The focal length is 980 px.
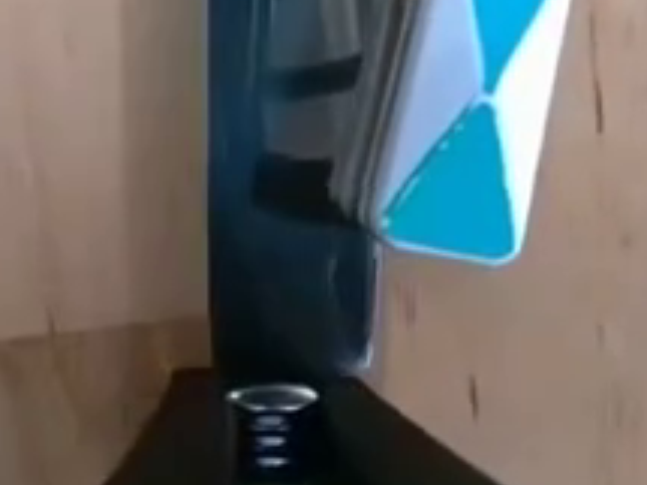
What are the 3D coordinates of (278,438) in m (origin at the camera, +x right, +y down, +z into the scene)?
(-0.004, 0.018, 0.090)

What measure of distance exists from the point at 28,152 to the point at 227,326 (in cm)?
2.3

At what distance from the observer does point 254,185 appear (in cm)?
8.5

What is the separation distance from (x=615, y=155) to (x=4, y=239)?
2.12 inches

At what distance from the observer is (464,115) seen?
80 mm

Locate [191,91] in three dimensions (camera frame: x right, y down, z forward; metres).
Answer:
(-0.011, -0.013, 0.081)

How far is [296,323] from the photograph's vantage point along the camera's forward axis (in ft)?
0.29

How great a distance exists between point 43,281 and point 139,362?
0.01 m

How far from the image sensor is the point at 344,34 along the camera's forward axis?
82 mm

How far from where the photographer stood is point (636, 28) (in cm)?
8.4

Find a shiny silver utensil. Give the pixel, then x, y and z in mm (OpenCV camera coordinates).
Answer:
(287,37), at (-3, -17, 82)

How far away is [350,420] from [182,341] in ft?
0.06

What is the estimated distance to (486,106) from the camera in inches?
3.16

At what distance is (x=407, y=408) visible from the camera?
9.2 cm

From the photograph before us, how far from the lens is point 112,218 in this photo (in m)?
0.08
